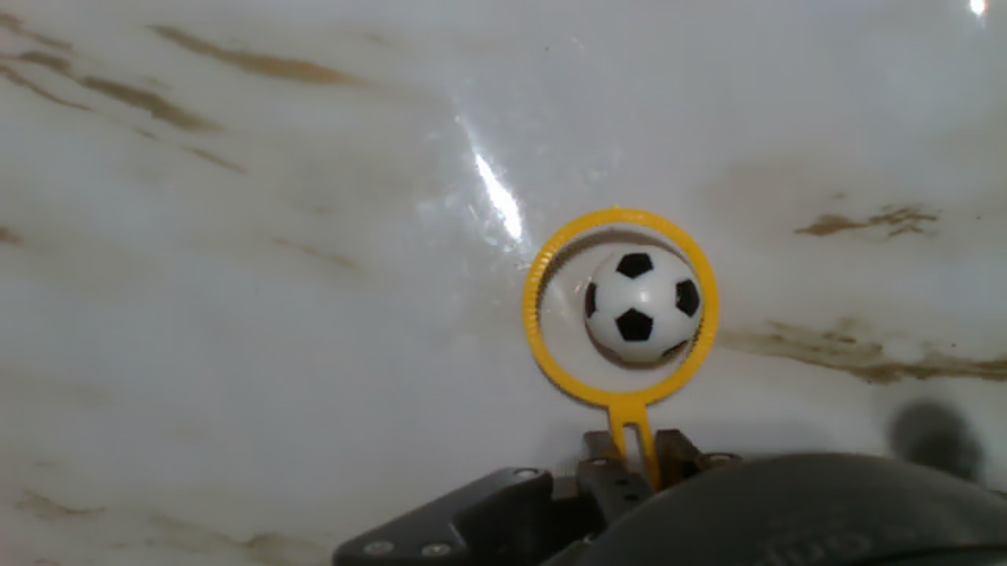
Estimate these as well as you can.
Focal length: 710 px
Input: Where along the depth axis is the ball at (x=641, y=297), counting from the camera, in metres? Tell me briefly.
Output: Along the camera's viewing axis, the ball at (x=641, y=297) is 0.203 m out.
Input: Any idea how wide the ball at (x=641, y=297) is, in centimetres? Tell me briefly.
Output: The ball at (x=641, y=297) has a width of 3.4 cm.
